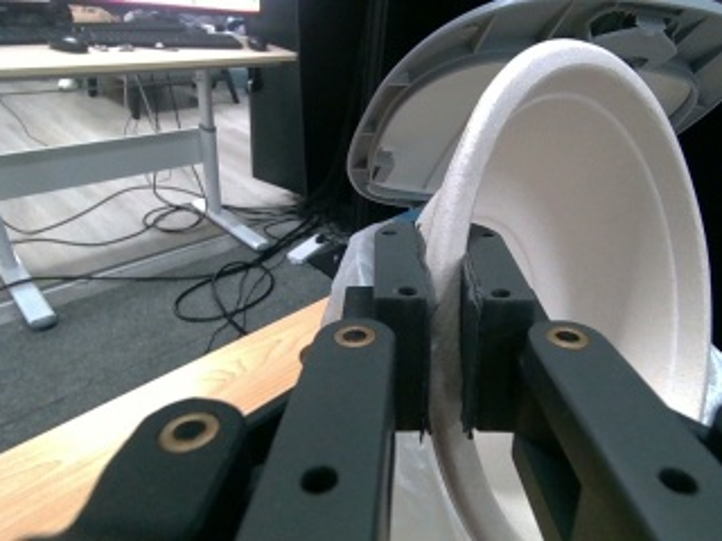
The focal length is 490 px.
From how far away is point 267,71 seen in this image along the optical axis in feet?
6.241

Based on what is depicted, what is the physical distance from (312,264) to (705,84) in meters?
1.756

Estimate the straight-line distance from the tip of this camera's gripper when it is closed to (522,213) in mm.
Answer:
90

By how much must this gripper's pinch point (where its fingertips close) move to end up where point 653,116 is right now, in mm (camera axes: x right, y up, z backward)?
(84, 57, -54)

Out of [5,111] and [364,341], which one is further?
[5,111]

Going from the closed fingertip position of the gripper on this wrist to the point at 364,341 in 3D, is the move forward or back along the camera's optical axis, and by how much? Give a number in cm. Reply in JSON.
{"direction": "back", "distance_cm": 3.5}

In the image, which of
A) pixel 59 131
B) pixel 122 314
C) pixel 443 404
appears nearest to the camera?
pixel 443 404

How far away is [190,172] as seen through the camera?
2457 mm

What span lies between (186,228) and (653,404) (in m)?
2.193

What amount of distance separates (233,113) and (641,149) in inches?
141.90

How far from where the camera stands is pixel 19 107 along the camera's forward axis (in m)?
3.076

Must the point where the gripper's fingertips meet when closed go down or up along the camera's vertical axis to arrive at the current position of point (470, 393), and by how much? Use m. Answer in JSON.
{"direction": "down", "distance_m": 0.020}

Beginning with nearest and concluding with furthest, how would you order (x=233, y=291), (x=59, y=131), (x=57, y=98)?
(x=233, y=291), (x=59, y=131), (x=57, y=98)

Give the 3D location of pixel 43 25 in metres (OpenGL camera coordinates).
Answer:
(-0.902, 0.700, -1.471)

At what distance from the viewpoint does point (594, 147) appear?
0.174 meters

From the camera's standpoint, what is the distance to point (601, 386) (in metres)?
0.063

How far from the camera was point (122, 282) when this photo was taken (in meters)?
1.749

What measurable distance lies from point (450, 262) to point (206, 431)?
0.055m

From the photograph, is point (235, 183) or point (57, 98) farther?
point (57, 98)

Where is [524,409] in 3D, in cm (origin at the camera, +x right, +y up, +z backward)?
(2.7, -2.3, -8.0)

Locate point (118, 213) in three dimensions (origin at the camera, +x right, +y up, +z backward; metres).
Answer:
(-1.028, 0.245, -2.170)

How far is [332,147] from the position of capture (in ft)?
6.577

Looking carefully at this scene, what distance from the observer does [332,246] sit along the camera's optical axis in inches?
79.68

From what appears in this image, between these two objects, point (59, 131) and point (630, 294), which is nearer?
point (630, 294)

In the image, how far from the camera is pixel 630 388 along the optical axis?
0.205 feet

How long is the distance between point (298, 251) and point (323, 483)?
6.428 ft

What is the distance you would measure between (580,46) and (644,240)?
0.088 meters
